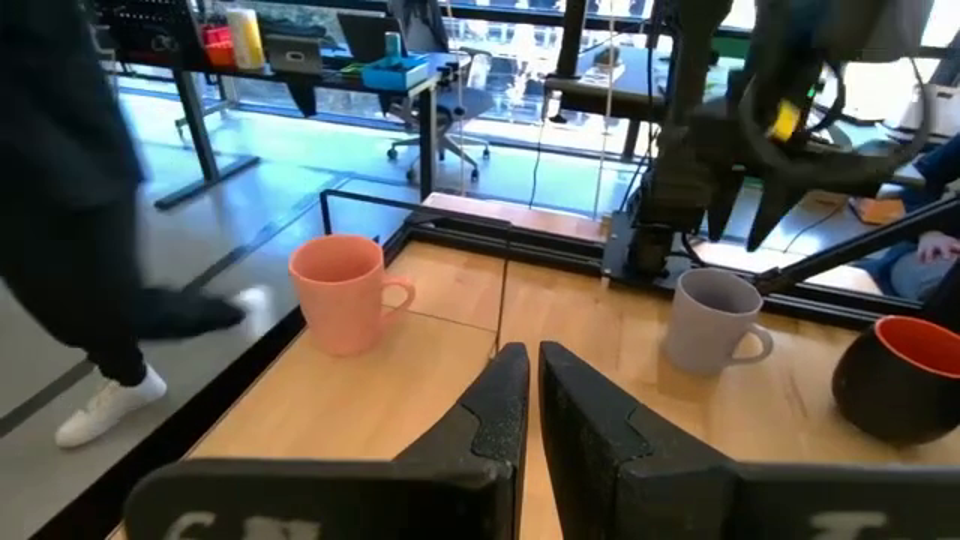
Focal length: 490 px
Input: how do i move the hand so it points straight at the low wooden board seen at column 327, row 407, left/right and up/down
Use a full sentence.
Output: The alignment correction needed for the low wooden board seen at column 327, row 407 in the end effector's frame is 6.1 in left and 8.4 in down.
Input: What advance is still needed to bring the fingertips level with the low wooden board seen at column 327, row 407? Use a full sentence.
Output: The remaining forward travel before the fingers are even with the low wooden board seen at column 327, row 407 is 11.1 in.
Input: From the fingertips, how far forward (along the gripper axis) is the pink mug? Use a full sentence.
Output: The pink mug lies ahead of the gripper tips, along the gripper axis, by 13.0 in.
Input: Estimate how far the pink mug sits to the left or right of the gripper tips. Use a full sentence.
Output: The left/right gap between the gripper fingers and the pink mug measures 5.9 in left.
